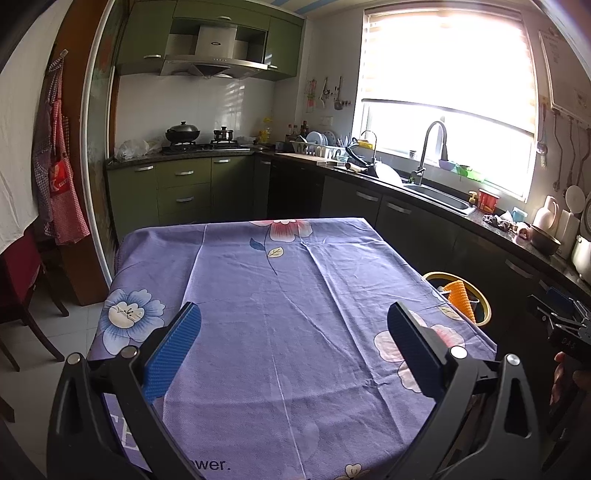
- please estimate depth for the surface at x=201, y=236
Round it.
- 0.50 metres
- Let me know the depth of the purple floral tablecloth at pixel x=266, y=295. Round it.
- 0.36 metres
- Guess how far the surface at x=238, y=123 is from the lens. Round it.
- 2.14 metres
